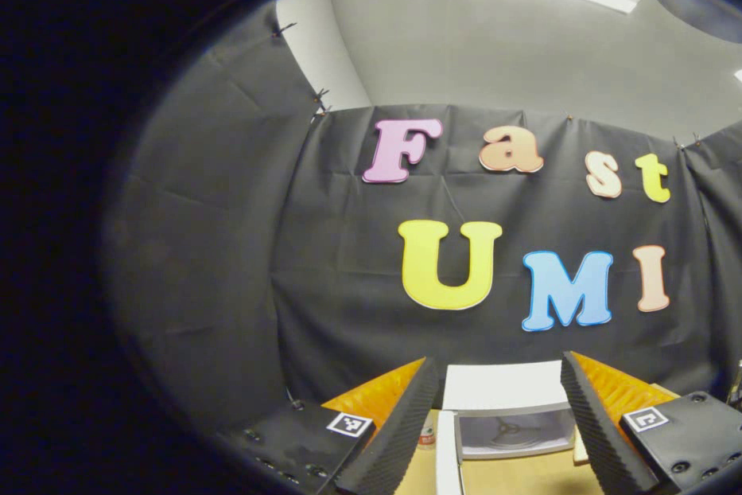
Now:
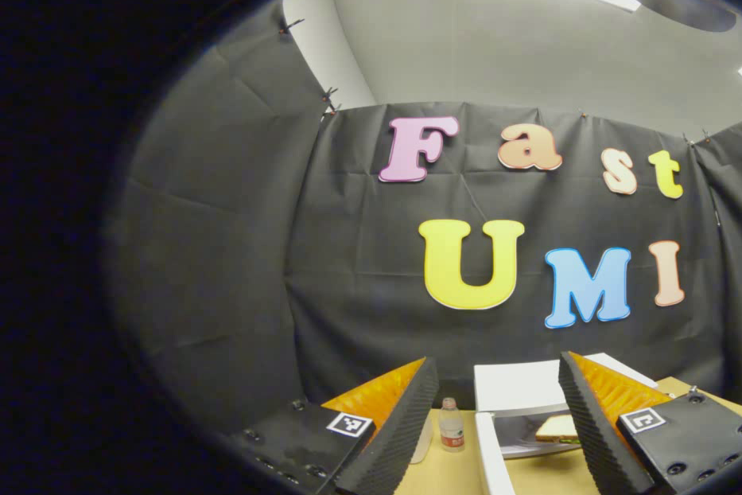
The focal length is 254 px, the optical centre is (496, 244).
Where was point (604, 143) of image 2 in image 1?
[589, 146]
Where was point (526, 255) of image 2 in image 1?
[504, 257]
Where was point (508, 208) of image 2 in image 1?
[488, 209]
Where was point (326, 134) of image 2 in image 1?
[315, 135]
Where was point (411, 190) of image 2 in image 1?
[394, 191]
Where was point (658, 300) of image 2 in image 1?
[642, 305]
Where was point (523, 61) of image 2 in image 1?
[516, 64]
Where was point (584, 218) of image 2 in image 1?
[565, 221]
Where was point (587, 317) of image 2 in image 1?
[566, 321]
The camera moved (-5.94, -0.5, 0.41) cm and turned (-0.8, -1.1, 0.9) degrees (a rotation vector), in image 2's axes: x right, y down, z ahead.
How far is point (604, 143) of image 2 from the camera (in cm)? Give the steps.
Same point in image 1: (589, 146)
Lens distortion: too large to triangulate
Depth by eye: about 103.8 cm
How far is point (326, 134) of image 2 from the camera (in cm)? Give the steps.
Same point in image 1: (315, 135)
Lens distortion: too large to triangulate
Depth by eye: about 83.4 cm
